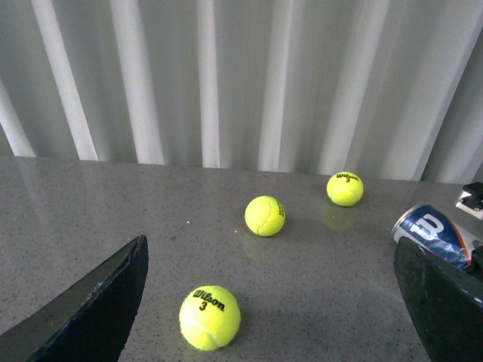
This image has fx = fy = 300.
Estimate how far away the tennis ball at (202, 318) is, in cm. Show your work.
Physical size ≈ 6.6 cm
Opposite edges: (179, 318), (240, 318)
Size in pixels = 240 - 179 = 61 px
Distance from the camera = focal length × physical size / size in pixels = 300 × 6.6 / 61 = 32.5 cm
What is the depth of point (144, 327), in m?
0.354
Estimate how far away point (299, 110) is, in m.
0.631
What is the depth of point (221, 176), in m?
0.681
